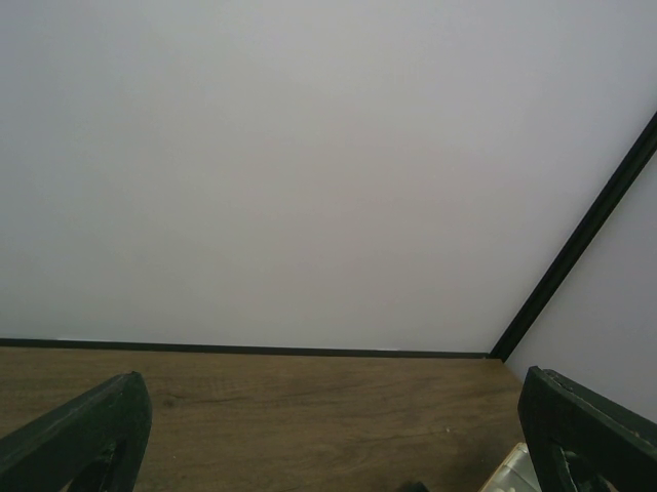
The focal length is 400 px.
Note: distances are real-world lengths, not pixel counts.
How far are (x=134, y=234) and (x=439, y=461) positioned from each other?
1.737ft

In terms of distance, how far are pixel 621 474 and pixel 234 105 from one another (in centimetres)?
48.6

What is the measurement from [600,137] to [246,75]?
652 mm

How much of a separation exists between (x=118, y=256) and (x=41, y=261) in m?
0.084

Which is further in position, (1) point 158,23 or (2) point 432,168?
(2) point 432,168

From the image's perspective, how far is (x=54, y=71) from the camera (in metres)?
0.393

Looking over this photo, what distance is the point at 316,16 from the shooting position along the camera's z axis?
455 millimetres

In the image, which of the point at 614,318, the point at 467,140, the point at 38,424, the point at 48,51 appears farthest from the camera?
the point at 614,318

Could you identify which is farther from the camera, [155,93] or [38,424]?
[155,93]

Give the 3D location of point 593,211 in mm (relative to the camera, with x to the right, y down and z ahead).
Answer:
(547, -79, 834)

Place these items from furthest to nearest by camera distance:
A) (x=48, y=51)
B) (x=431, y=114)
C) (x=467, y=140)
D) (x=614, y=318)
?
(x=614, y=318)
(x=467, y=140)
(x=431, y=114)
(x=48, y=51)

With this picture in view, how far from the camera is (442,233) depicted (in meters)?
0.711

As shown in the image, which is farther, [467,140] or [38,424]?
[467,140]

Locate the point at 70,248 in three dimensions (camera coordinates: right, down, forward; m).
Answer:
(-0.321, -0.001, 0.487)

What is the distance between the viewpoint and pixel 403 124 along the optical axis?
0.570m

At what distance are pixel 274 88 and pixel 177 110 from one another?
0.115 m

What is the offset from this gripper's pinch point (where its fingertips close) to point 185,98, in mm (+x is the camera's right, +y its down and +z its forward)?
(-166, -204, 354)

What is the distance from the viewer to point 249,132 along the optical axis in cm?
49.6

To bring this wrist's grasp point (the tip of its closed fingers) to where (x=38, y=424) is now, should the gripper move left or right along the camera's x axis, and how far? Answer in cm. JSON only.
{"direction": "left", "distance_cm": 5.0}

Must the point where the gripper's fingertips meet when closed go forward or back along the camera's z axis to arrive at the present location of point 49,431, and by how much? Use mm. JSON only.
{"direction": "back", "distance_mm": 30}

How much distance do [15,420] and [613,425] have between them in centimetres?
53.5

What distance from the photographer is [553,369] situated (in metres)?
0.876

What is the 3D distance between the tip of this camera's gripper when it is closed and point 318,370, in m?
0.593

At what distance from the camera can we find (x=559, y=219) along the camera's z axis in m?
0.819

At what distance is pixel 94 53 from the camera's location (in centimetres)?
39.8

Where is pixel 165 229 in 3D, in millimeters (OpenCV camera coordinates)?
(-216, -26, 519)

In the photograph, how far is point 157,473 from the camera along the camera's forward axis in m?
0.422
